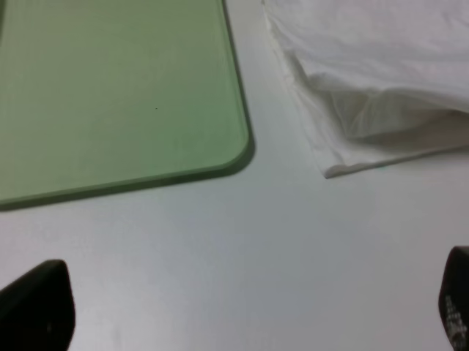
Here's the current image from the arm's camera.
> How far do I shift left or right to line up with the cloth at 409,107? A rough figure will do.
Looks like 134mm to the right.
> What distance along the pointing axis separates the jaws from the cloth at 409,107? A rough figure will do.
248mm in the pointing direction.
